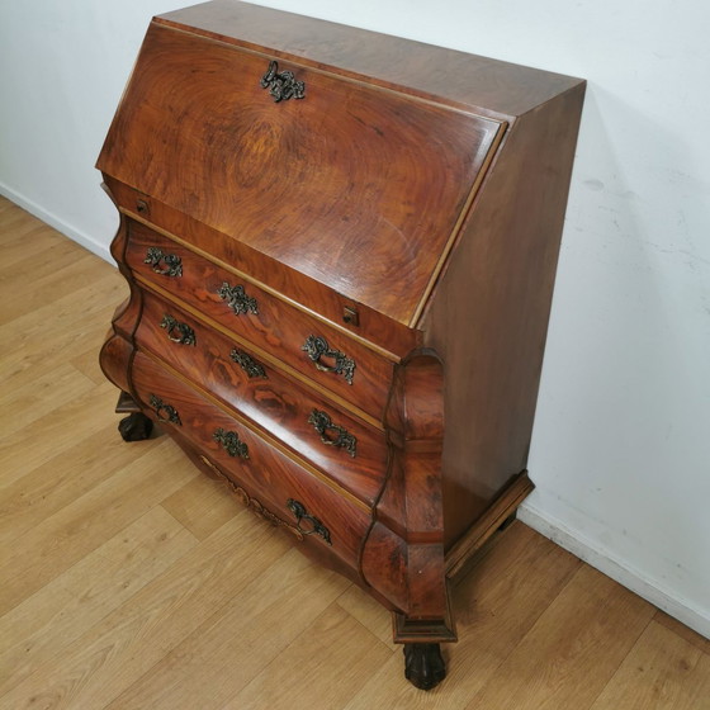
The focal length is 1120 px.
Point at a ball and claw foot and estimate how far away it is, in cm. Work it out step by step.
Location: (424, 664)
Opposite edges: (416, 643), (431, 687)
Size in the image = √((431 − 416)² + (687 − 643)²) = 46 px
Physical size ≈ 9.2 cm
Depth = focal length × physical size ÷ size in the image = 1120 × 9.2 ÷ 46 = 224.0 cm
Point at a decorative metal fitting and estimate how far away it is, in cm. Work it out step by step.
Location: (326, 351)
Opposite edges: (306, 341), (353, 375)
Size in the image = √((353 − 306)² + (375 − 341)²) = 58 px
Physical size ≈ 10.4 cm
Depth = focal length × physical size ÷ size in the image = 1120 × 10.4 ÷ 58 = 200.8 cm
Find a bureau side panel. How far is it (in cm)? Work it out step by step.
Location: (502, 309)
Opposite edges: (449, 545), (540, 108)
Size in the image = √((540 − 449)² + (545 − 108)²) = 446 px
Physical size ≈ 79.8 cm
Depth = focal length × physical size ÷ size in the image = 1120 × 79.8 ÷ 446 = 200.4 cm
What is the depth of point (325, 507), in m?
2.157
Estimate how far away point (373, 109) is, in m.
1.883
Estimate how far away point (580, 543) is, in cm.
243.5
